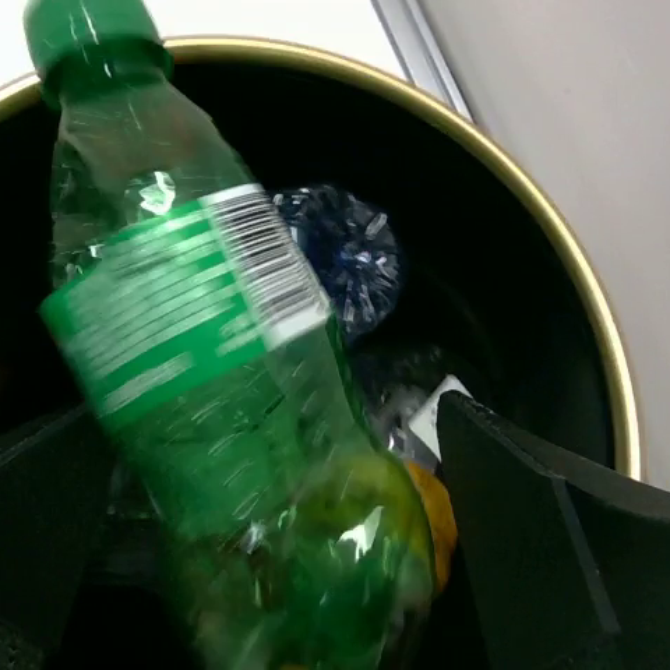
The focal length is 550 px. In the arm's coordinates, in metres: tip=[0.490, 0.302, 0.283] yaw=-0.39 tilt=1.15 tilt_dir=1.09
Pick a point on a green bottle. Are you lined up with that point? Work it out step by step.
Green bottle: at (189, 317)
Going straight down, the gripper lands at: (277, 401)
Offset right in the picture ≈ -0.024 m
Offset up in the picture ≈ 0.008 m
Picture right, in the arm's axes = (cos(yaw), sin(yaw)) = (cos(-0.39), sin(-0.39)) = (0.925, -0.380)
Picture up, in the arm's axes = (-sin(yaw), cos(yaw)) = (0.380, 0.925)
Move = offset right · picture right + offset up · picture up = -0.024 · (0.925, -0.380) + 0.008 · (0.380, 0.925) = (-0.019, 0.017) m
Target = tip + move = (0.490, 0.302) + (-0.019, 0.017) = (0.471, 0.319) m
Length of the move = √((-0.019)² + 0.017²) = 0.025 m
Lined up (within 0.02 m)? 0.025 ≥ 0.02, so no
